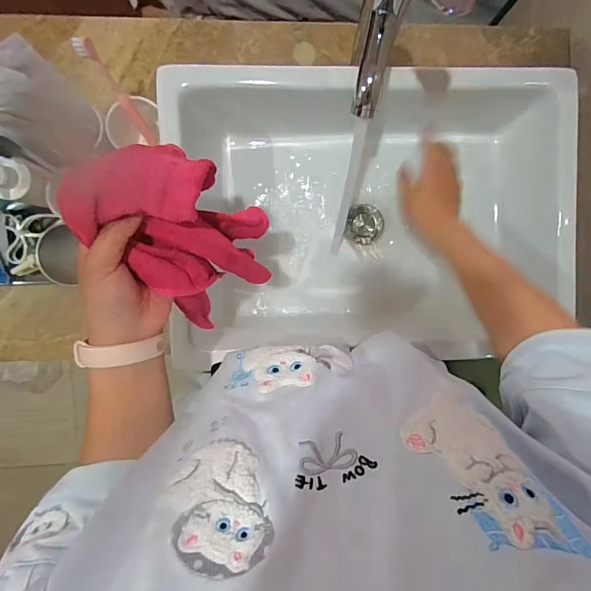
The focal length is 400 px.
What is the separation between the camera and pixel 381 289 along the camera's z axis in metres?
0.58

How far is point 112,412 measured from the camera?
0.33m

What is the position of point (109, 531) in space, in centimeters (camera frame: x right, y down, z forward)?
(-9.5, 12.4, 22.6)

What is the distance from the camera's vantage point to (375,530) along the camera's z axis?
18.6 cm

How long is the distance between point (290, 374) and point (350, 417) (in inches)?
2.58

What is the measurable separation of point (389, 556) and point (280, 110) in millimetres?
538

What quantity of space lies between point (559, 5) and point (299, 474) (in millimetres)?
819

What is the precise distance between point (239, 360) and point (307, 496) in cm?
14.2

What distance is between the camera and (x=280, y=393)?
0.28 m

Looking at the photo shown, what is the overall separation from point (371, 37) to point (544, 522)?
1.353 feet

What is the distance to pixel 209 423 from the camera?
271 millimetres

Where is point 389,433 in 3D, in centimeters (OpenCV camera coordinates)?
(5.5, 7.8, 22.3)

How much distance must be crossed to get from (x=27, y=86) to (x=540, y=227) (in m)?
0.61

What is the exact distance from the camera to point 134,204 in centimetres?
27.9

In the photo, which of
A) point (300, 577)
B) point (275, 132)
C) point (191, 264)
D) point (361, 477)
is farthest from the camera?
point (275, 132)

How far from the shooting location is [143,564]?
19.4 cm

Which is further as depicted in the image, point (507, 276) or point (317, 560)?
point (507, 276)

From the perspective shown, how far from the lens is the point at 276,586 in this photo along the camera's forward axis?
6.98 inches

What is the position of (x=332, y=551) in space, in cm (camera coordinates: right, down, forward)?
(1.9, 11.6, 18.5)

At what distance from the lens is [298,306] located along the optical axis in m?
0.59

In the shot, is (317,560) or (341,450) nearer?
(317,560)

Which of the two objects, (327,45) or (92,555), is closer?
(92,555)

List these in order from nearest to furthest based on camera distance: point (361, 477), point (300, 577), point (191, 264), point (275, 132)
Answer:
point (300, 577) → point (361, 477) → point (191, 264) → point (275, 132)
